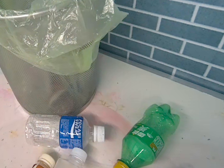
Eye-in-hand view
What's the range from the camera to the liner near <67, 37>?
Approximately 26.5 centimeters.
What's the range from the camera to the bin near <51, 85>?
Approximately 39.2 centimeters.
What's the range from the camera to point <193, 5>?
Approximately 48.2 centimeters.
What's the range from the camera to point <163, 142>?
Approximately 42.5 centimeters.
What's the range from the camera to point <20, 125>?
Approximately 46.9 centimeters.
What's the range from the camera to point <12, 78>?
Approximately 38.8 centimeters.
